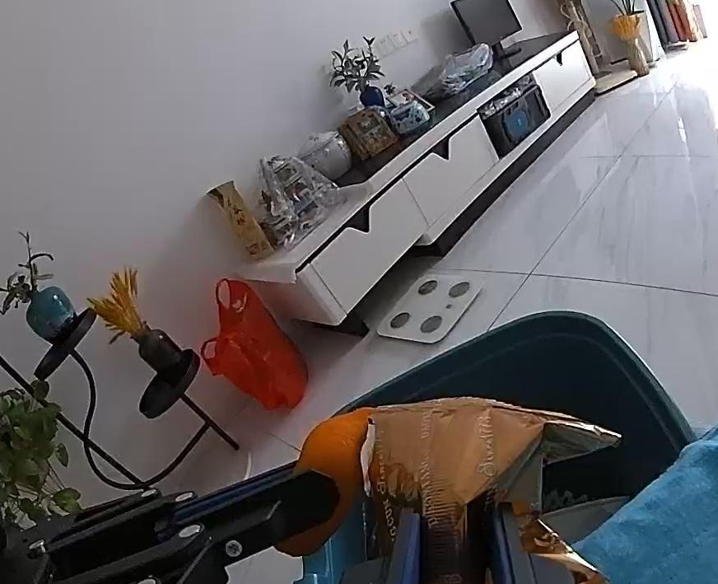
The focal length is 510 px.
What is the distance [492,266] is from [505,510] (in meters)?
1.563

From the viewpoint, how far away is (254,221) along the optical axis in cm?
167.3

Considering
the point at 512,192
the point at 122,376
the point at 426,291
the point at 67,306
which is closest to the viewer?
the point at 67,306

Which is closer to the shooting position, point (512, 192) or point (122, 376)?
point (122, 376)

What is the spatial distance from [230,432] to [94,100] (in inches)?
48.50

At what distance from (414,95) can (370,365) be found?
1.161 meters

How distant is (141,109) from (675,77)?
259.1 centimetres

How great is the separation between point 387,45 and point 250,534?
2.223m

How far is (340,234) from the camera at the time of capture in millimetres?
1582

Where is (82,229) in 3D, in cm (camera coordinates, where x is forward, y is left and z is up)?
(144.1, 88.2, 23.9)

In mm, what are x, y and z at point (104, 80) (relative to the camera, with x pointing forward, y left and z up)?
(1432, 861, 736)

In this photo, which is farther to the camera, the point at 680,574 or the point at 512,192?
the point at 512,192

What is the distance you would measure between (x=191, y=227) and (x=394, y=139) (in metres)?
0.782

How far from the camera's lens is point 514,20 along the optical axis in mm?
2350

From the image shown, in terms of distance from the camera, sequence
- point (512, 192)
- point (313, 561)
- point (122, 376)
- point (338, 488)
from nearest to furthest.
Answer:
point (338, 488) < point (313, 561) < point (122, 376) < point (512, 192)

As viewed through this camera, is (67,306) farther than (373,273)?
No

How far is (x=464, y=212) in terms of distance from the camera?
1887 mm

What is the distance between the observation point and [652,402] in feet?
0.648

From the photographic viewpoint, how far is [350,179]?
1718mm

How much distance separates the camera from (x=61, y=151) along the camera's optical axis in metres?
1.383

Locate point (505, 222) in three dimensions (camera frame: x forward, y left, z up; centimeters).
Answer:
(180.2, -52.7, 26.6)

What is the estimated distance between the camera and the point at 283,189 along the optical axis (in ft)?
5.524

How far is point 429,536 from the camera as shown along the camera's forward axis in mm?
110
